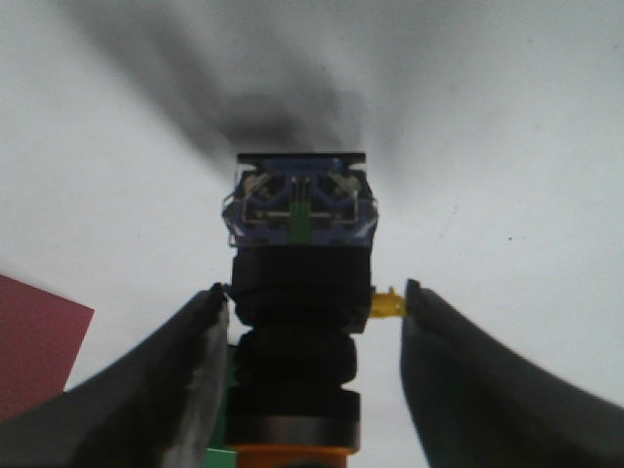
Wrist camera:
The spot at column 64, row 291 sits 23 cm from the camera.
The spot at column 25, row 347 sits 19 cm from the camera.
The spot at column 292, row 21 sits 11 cm from the camera.
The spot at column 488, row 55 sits 11 cm from the camera.
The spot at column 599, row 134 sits 13 cm from the camera.
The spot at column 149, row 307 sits 23 cm from the camera.
